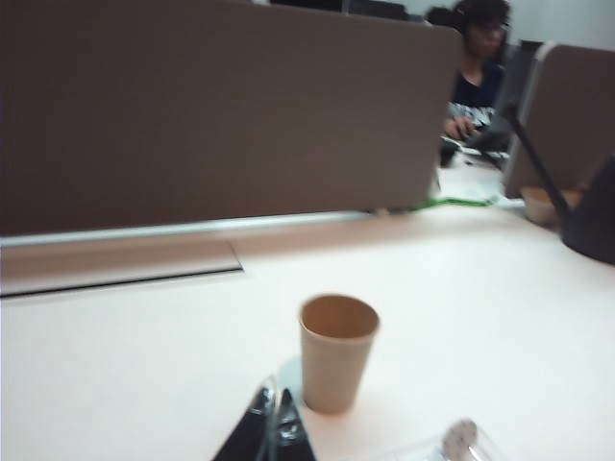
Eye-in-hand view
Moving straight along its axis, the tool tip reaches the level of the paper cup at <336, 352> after 8in.
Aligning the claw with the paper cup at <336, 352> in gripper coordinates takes 1in to the right and 7in down.
